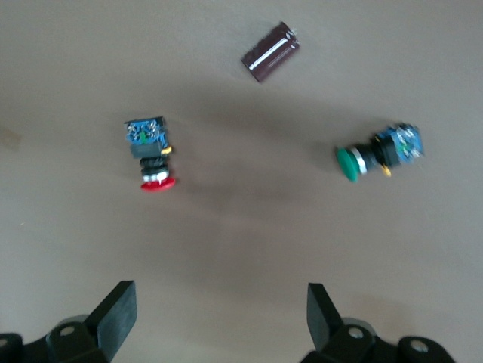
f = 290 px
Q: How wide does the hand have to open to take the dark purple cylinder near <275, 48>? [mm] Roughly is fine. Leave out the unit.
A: 28
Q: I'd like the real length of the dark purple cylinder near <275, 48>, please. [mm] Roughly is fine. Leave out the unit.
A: 53
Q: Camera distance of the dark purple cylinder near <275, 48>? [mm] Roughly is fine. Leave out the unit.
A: 271
